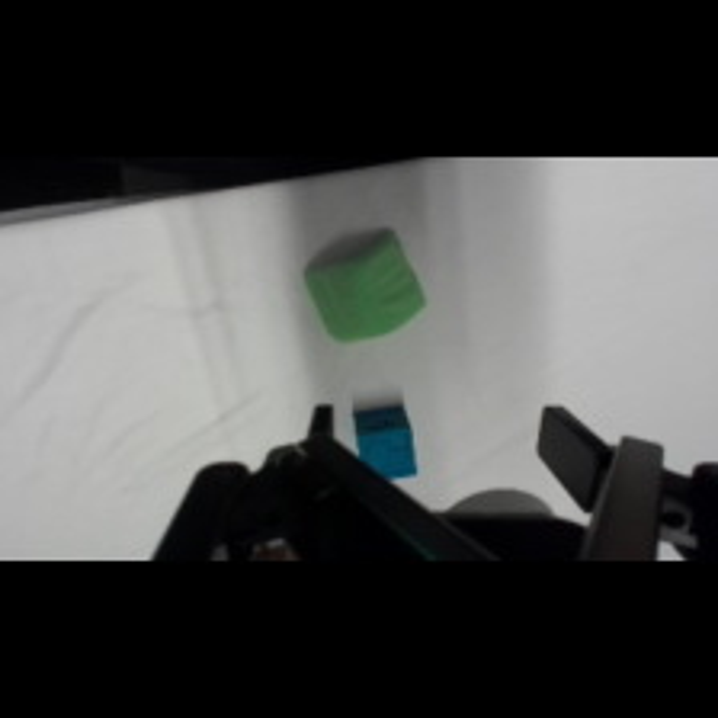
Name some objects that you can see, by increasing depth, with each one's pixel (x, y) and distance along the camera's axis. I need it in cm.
green block: [376, 290], 35.3 cm
blue cube: [386, 440], 38.6 cm

